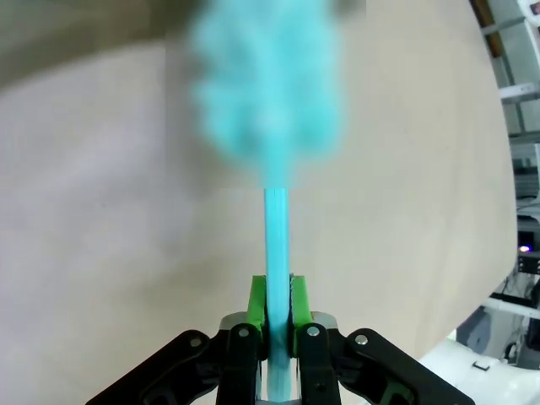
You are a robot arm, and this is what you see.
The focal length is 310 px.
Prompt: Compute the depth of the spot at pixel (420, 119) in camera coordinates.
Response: 328 mm

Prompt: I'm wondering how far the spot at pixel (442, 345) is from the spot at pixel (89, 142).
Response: 658 mm

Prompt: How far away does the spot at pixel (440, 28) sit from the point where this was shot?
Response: 354 mm

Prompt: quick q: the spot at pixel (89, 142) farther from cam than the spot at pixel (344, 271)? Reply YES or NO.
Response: NO

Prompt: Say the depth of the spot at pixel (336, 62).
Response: 274 mm

